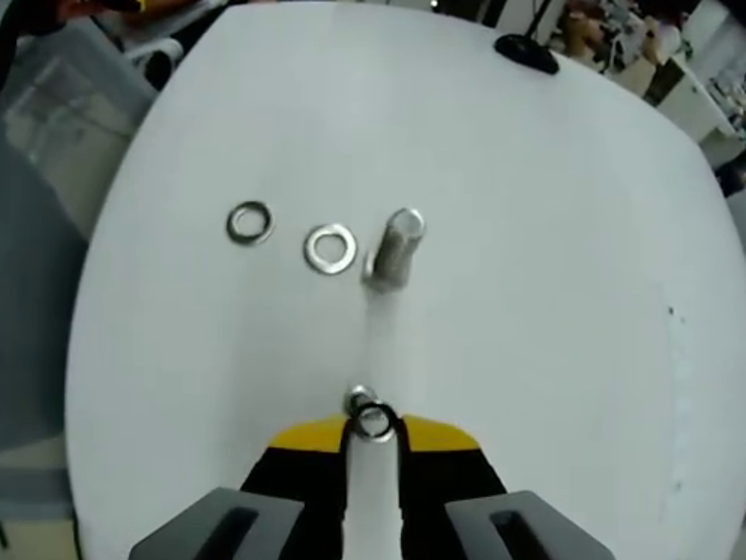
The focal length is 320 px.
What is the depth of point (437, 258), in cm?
22.1
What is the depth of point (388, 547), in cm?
15.2
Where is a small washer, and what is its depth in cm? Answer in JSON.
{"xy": [324, 266], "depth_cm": 20.9}
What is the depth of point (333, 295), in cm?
20.5
